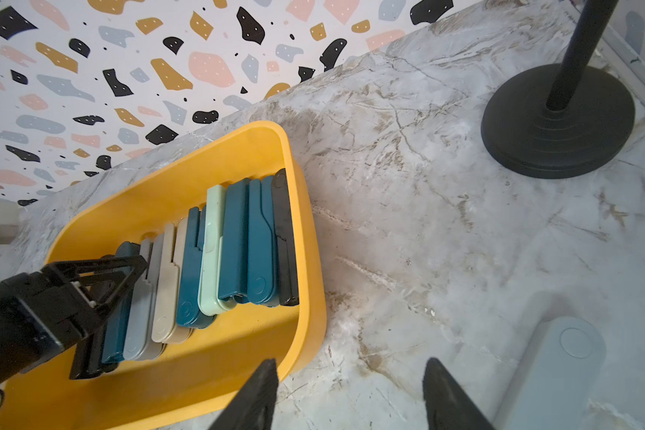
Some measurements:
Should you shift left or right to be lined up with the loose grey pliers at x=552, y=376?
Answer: Easy: right.
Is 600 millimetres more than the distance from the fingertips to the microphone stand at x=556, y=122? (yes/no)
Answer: Yes
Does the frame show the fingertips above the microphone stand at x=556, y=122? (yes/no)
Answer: No.
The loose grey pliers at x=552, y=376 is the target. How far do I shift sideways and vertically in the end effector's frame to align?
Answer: Move the gripper 12.5 centimetres to the right and 6.1 centimetres down.
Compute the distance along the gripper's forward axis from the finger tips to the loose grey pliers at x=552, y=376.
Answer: The loose grey pliers at x=552, y=376: 4.2 centimetres.
